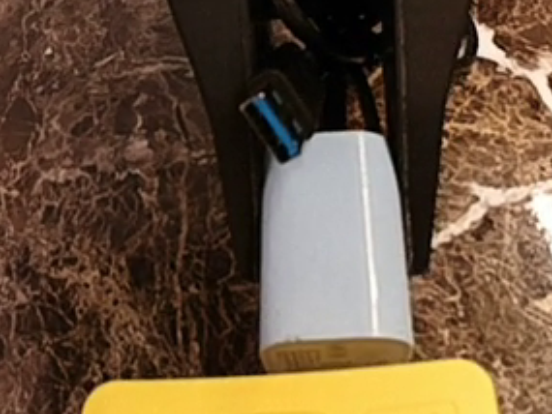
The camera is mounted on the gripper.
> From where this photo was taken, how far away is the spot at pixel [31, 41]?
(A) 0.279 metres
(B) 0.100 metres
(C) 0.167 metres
A
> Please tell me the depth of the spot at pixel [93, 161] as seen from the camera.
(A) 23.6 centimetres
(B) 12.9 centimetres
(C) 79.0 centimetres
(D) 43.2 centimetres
A
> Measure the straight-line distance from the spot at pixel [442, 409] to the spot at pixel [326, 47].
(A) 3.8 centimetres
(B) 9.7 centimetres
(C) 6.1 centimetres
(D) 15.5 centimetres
B
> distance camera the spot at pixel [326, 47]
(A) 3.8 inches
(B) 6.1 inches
B
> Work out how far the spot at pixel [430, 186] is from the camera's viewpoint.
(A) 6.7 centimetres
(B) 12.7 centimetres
B
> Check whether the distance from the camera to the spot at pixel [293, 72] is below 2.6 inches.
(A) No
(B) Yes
A
